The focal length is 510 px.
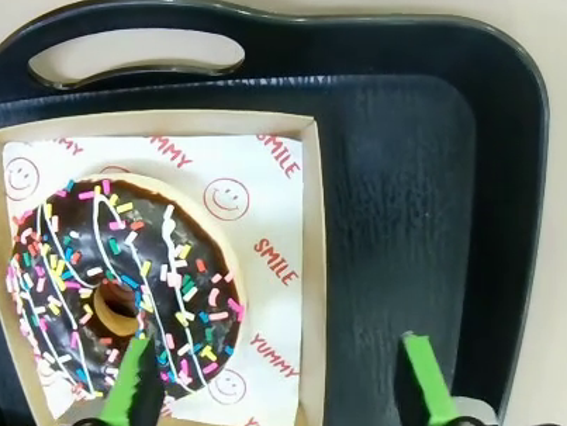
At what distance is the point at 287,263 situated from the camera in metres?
0.195

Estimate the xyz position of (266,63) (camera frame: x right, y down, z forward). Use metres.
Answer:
(-0.006, -0.052, 0.173)

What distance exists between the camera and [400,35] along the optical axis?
15.7 cm

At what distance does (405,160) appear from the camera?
0.606 ft

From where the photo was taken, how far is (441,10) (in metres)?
0.167

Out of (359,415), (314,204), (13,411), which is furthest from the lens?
(13,411)

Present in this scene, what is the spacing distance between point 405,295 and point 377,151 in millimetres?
61

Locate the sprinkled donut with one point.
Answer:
(120,290)

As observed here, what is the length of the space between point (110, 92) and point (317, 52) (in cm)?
8.2

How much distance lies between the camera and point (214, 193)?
0.187 metres

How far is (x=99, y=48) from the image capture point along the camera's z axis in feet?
0.589

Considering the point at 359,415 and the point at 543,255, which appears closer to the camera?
the point at 543,255

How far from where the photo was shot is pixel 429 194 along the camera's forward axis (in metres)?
0.187

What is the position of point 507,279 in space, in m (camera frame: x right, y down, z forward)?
(0.083, 0.024, 0.177)

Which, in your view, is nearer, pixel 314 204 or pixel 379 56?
pixel 379 56

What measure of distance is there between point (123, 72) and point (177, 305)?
9.0 cm

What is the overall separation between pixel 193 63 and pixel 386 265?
10.7 centimetres

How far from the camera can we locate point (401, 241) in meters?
0.195
